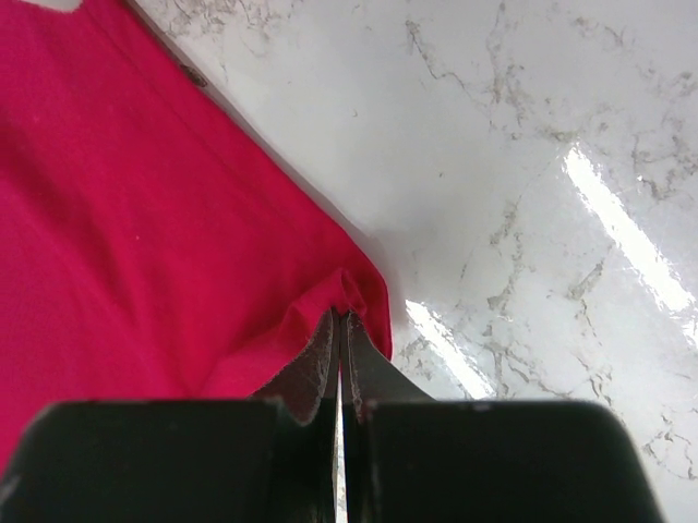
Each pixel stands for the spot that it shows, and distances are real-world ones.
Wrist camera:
The spot at pixel x=365, y=205 from the spot at pixel x=481, y=192, distance? Roughly 43 mm.
The spot at pixel x=230, y=217 from the spot at pixel x=99, y=308, distance? Roughly 105 mm.
The spot at pixel x=85, y=86 from the spot at pixel x=106, y=181, distance? Roughly 43 mm.
how far away is the spot at pixel x=85, y=86 from the camera in this shot Roughly 191 mm.
Which is nearer in depth, the spot at pixel x=365, y=205 or the spot at pixel x=283, y=291? The spot at pixel x=365, y=205.
Depth reading at the spot at pixel x=230, y=217? Roughly 187 mm.
What depth does the camera see the spot at pixel x=99, y=308 at? Roughly 231 mm.
whats closer to the camera the spot at pixel x=481, y=192 or the spot at pixel x=106, y=181 The spot at pixel x=481, y=192.
